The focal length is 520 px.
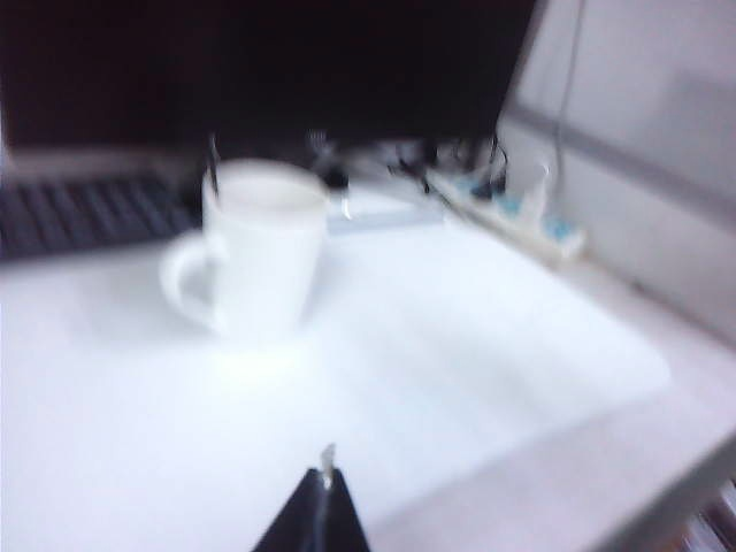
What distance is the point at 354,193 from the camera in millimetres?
659

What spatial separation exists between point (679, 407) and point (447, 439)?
0.233m

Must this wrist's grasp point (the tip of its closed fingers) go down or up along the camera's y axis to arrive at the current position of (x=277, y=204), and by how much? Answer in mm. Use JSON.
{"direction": "up", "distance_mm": 94}

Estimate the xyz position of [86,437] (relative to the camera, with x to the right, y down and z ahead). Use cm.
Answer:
(-16.7, 9.2, 30.1)

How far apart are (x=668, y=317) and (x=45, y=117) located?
2.420ft

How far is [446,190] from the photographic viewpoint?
2.391ft

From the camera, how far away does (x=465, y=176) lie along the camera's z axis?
2.768 feet

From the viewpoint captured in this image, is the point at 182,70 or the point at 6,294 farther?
the point at 182,70

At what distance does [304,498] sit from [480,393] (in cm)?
34.0

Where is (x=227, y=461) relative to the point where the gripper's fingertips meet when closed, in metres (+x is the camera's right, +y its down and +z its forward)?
(-0.079, 0.071, 0.214)

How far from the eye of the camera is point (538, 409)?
1.343ft

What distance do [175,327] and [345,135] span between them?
28.5 centimetres

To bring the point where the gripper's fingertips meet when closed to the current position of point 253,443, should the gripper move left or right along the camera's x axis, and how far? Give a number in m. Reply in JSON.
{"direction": "left", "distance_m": 0.067}

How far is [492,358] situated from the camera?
17.69 inches

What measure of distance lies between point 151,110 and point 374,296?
250 mm

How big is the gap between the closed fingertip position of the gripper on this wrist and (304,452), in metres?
0.245

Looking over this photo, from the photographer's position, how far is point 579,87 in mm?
805

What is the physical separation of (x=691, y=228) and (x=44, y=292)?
746mm

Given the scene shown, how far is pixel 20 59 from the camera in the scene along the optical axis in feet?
1.239

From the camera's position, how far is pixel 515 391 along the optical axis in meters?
0.421

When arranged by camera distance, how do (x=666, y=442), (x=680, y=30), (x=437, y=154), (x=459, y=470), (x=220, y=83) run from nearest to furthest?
(x=459, y=470)
(x=666, y=442)
(x=220, y=83)
(x=680, y=30)
(x=437, y=154)

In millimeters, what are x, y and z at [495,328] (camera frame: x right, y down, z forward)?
(110, 48, 489)

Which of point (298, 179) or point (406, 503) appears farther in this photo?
point (298, 179)

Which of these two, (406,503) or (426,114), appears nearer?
(406,503)

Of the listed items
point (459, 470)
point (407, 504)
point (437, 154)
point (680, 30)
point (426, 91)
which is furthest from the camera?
point (437, 154)

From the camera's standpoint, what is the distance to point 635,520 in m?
0.348

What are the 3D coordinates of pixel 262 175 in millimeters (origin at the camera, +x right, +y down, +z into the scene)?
(-85, -76, 388)
